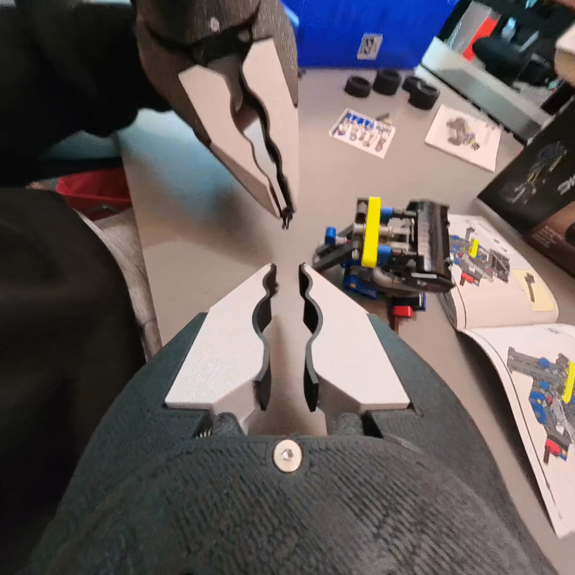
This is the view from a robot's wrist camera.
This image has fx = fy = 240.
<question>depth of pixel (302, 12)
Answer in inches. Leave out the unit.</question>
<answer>13.6</answer>
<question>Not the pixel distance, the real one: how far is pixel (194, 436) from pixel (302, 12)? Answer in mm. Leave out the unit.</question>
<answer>520</answer>
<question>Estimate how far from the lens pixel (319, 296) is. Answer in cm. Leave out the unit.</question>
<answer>10.3</answer>
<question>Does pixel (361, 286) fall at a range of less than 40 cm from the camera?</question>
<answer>Yes</answer>
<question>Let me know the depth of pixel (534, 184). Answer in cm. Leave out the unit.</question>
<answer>25.0</answer>
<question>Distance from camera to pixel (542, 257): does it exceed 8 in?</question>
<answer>Yes</answer>
